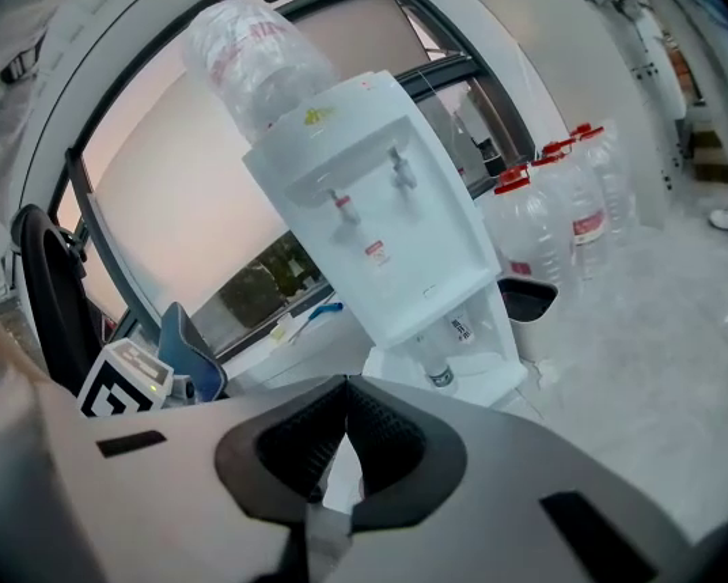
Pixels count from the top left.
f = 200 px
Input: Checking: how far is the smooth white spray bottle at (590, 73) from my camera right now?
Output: smooth white spray bottle not found
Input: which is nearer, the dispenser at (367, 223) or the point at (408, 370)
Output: the dispenser at (367, 223)
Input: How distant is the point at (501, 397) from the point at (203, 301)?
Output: 153cm
